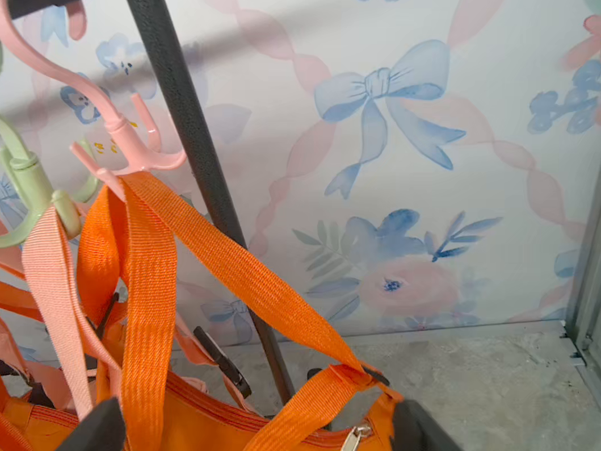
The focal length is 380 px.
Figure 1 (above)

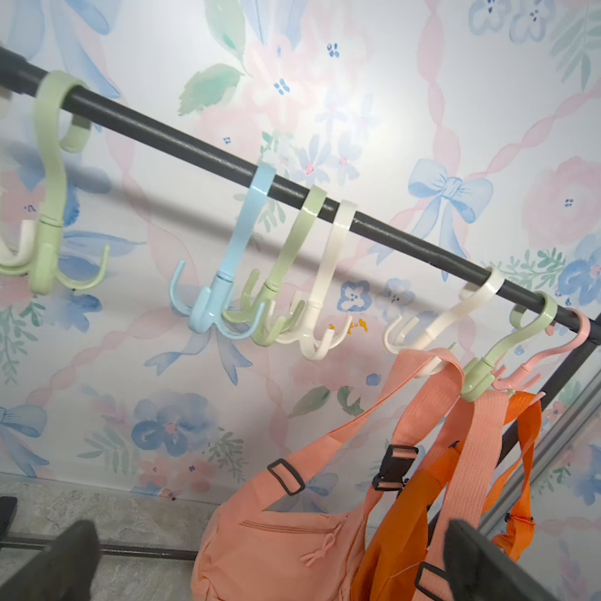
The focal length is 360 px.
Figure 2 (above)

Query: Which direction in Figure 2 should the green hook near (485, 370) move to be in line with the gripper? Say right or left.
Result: Left
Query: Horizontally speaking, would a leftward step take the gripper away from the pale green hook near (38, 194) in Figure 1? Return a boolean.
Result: False
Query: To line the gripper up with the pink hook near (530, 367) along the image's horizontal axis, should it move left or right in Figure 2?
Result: Right
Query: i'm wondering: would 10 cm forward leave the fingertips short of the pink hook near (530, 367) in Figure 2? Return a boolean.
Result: True
